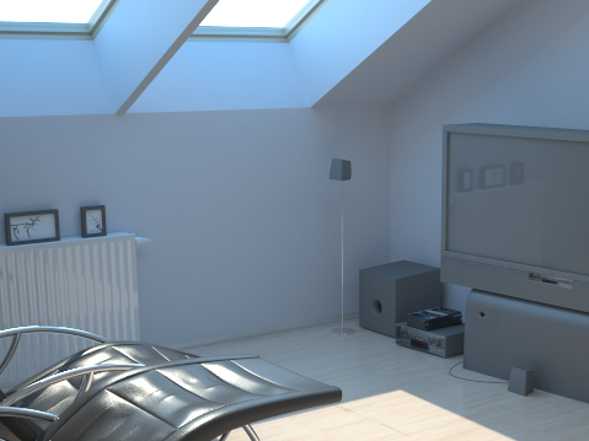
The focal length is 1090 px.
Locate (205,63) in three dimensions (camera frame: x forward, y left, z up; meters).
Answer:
(7.10, 0.55, 0.99)

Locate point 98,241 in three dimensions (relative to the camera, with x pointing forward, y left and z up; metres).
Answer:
(6.51, 1.13, -0.13)

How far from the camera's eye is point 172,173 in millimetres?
6868

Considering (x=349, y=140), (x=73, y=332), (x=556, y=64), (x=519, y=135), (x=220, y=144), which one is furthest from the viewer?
(x=349, y=140)

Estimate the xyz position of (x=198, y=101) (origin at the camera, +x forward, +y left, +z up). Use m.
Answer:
(6.95, 0.59, 0.74)

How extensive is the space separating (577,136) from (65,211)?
9.70ft

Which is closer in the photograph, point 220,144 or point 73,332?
point 73,332

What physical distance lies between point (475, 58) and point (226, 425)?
13.4ft

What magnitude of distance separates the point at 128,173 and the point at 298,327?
1652 mm

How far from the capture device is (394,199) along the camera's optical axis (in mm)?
7814

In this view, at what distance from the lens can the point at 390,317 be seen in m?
7.21

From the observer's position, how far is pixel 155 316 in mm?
6912

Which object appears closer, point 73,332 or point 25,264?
point 73,332

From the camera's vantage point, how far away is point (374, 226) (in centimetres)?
779

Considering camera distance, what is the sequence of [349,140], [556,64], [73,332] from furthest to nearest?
[349,140]
[556,64]
[73,332]

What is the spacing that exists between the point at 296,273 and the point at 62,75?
2024mm

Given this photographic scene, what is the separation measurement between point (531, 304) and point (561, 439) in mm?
1043

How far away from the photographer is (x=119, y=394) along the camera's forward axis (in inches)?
154

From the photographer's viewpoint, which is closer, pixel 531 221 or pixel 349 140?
pixel 531 221

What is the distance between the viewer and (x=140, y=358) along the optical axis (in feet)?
16.2

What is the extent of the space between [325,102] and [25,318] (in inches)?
95.4

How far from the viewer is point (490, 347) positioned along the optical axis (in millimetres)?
6288

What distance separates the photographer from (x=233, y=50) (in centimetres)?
725
